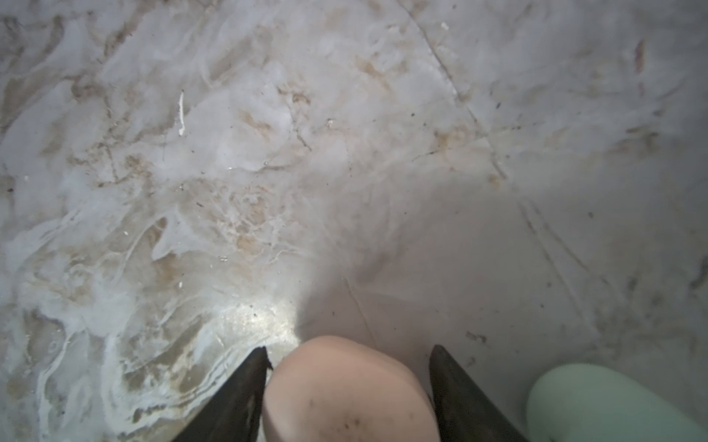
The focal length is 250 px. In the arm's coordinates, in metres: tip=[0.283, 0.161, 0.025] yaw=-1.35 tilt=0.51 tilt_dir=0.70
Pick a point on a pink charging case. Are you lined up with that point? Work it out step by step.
Pink charging case: pixel (345, 395)
Spot straight below the gripper: (346, 360)
Offset right in the picture ≈ 0.006 m
Offset up in the picture ≈ 0.002 m
Picture right, in the arm's axes = (cos(yaw), sin(yaw)) = (cos(-1.35), sin(-1.35)) = (0.219, -0.976)
Picture up, in the arm's axes = (-sin(yaw), cos(yaw)) = (0.976, 0.219)
Move = offset right × picture right + offset up × picture up = 0.006 × (0.219, -0.976) + 0.002 × (0.976, 0.219) = (0.003, -0.005) m
Target = tip + move = (0.283, 0.161) + (0.003, -0.005) = (0.286, 0.156) m
Length of the move = √(0.003² + (-0.005)²) = 0.006 m
Lined up (within 0.02 m)? 0.006 < 0.02, so yes
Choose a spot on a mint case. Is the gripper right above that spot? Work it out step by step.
Mint case: pixel (605, 406)
Spot straight below the gripper: (346, 360)
Offset right in the picture ≈ 0.077 m
Offset up in the picture ≈ 0.002 m
Picture right, in the arm's axes = (cos(yaw), sin(yaw)) = (cos(-1.35), sin(-1.35)) = (0.219, -0.976)
Picture up, in the arm's axes = (-sin(yaw), cos(yaw)) = (0.976, 0.219)
Move = offset right × picture right + offset up × picture up = 0.077 × (0.219, -0.976) + 0.002 × (0.976, 0.219) = (0.019, -0.075) m
Target = tip + move = (0.283, 0.161) + (0.019, -0.075) = (0.302, 0.086) m
Length of the move = √(0.019² + (-0.075)²) = 0.077 m
Lined up (within 0.02 m)? 0.077 ≥ 0.02, so no
